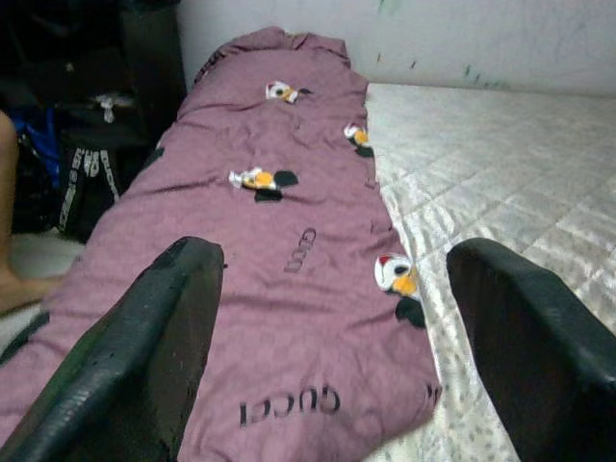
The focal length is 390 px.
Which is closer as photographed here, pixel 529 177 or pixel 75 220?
pixel 529 177

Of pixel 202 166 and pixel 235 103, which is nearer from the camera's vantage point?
pixel 202 166

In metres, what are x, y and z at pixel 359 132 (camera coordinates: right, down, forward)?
(0.118, -0.215, 0.901)

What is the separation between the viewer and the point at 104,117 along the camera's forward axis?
43.55 inches

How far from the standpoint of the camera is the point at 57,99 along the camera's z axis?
1.07 meters

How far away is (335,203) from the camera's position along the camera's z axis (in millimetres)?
702

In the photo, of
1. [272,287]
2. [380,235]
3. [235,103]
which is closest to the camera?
[272,287]

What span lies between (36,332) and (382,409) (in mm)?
423

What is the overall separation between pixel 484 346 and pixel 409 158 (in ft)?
2.82

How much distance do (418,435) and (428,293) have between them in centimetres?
21.1

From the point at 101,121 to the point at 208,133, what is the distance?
1.350 feet

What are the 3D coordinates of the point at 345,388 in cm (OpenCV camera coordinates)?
(3.6, 15.7, 37.9)

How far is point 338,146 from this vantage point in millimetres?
880

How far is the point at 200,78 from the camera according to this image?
122.9 cm

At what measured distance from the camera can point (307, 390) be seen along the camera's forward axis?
1.209 ft

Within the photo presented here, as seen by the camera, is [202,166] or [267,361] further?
[202,166]

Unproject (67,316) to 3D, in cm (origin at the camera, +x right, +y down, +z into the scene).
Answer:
(-30.5, 11.5, 49.8)

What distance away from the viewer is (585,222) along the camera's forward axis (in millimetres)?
726

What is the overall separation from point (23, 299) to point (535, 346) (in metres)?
1.20

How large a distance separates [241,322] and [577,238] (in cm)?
59.7

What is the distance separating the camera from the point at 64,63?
101.8 centimetres

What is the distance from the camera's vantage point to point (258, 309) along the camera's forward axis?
510 millimetres

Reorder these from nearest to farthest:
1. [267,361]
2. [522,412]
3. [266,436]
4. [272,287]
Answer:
[522,412] < [266,436] < [267,361] < [272,287]
